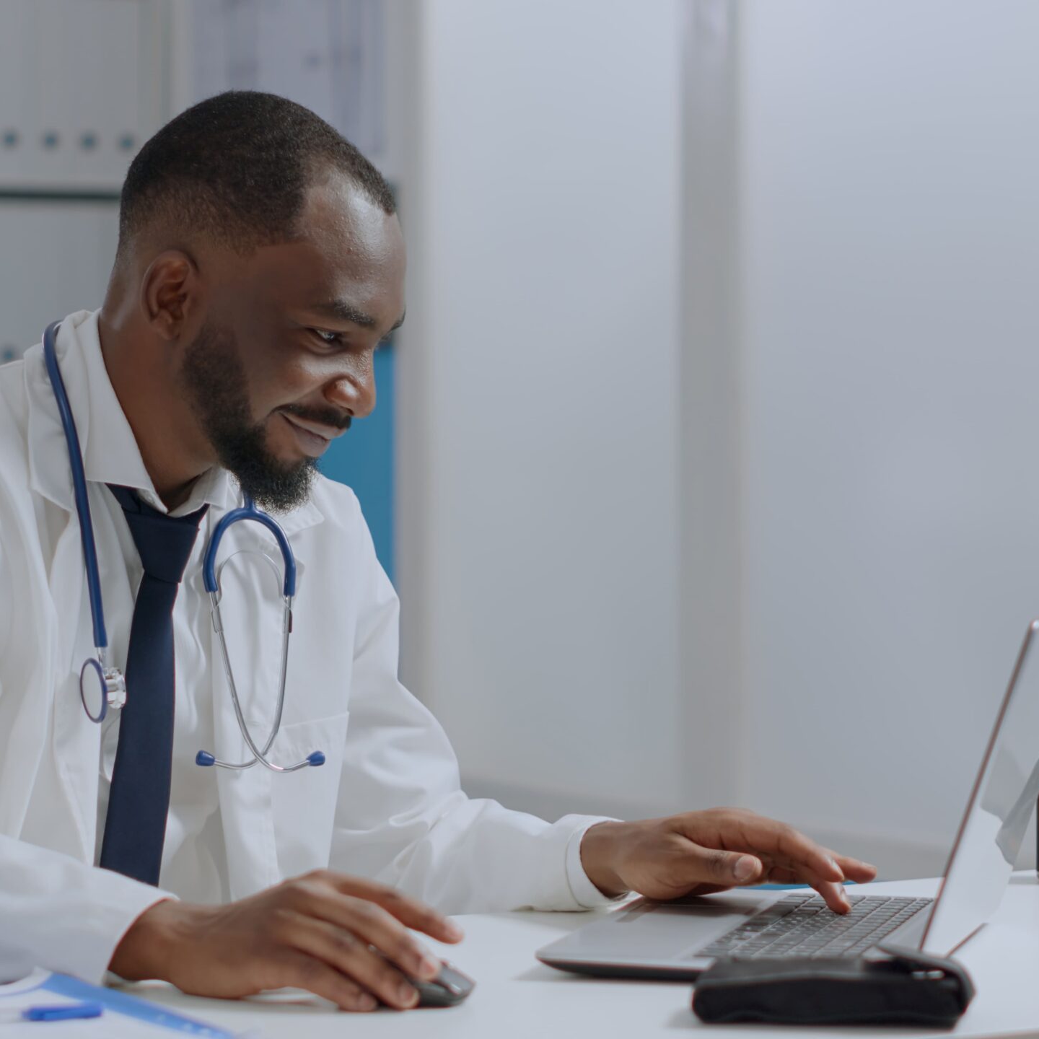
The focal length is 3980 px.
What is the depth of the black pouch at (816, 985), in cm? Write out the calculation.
Edges: (695, 982), (974, 987)
Actual span ~ 18.9 cm
Span in pixels = sqrt((974 - 695)**2 + (987 - 982)**2) = 279 px
Distance = focal length * actual span / span in pixels = 3980 * 18.9 / 279 = 269.6 cm
